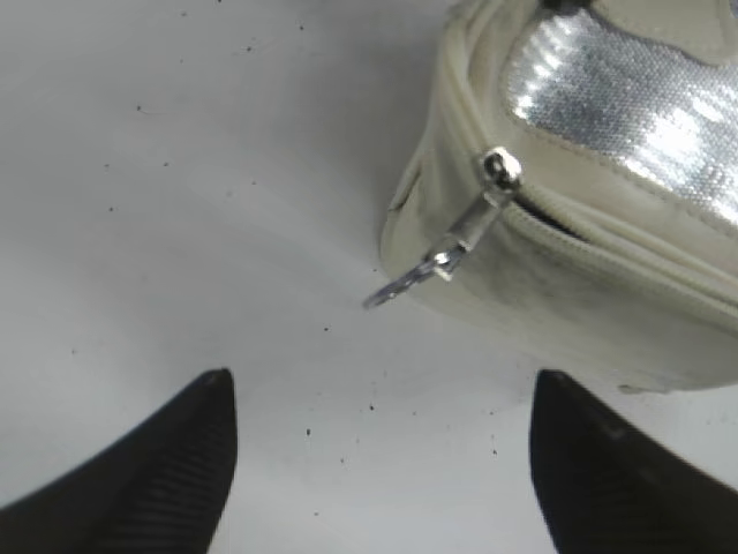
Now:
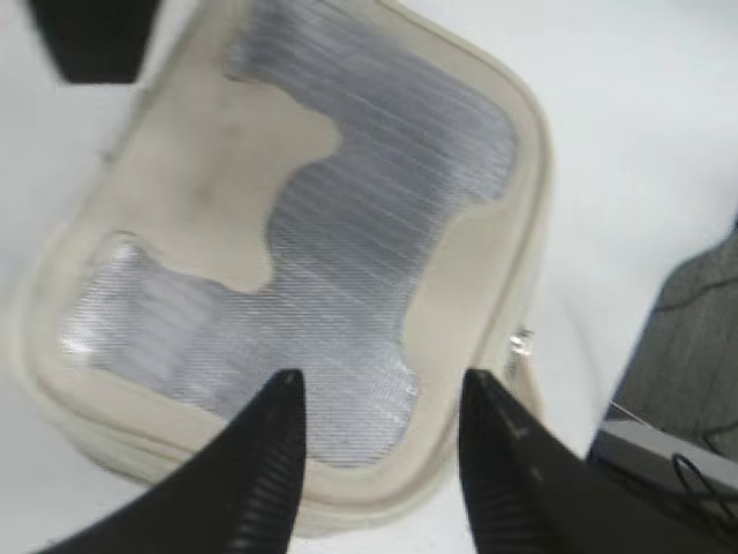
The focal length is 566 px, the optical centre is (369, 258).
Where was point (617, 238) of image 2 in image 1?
out of view
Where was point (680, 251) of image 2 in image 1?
out of view
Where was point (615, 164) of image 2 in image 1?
out of view
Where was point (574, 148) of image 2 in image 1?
out of view
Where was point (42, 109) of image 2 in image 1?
out of view
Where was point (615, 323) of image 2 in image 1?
out of view
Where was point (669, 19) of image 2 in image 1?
out of view
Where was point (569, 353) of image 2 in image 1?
out of view
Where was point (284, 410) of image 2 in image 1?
on the gripper
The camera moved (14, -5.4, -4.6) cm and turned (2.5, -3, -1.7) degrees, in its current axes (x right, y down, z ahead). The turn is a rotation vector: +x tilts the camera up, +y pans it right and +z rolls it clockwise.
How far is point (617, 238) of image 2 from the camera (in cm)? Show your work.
Match in image 1: out of view, so can't triangulate
Depth ≈ 36.6 cm
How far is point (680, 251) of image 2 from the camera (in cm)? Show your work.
Match in image 1: out of view, so can't triangulate
Depth ≈ 36.7 cm
